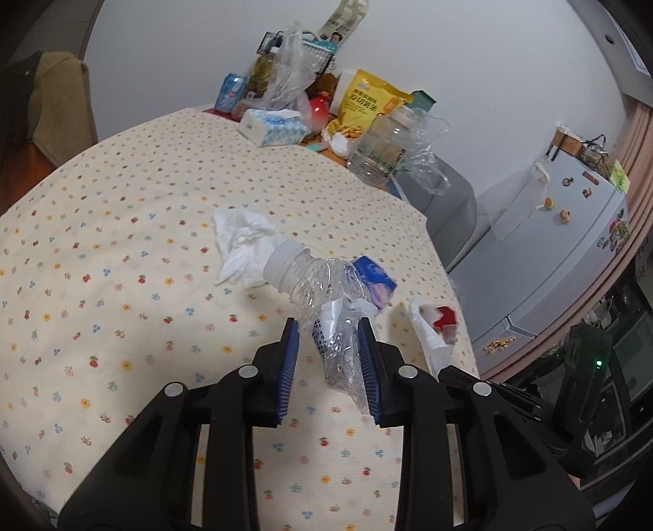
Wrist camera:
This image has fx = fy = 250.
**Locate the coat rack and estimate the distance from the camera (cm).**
I can't see the coat rack here.

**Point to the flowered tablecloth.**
(x=122, y=228)

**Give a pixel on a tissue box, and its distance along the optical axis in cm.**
(x=273, y=126), 45.1 cm

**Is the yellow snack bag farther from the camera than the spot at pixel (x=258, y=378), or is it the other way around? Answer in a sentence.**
The yellow snack bag is farther.

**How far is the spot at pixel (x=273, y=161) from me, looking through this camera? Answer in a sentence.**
The camera is 44.9 cm from the spot at pixel (x=273, y=161).

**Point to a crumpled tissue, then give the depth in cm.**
(x=245, y=245), 22.4 cm

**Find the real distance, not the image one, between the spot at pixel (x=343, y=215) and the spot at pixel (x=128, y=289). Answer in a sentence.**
The distance is about 34.3 cm.

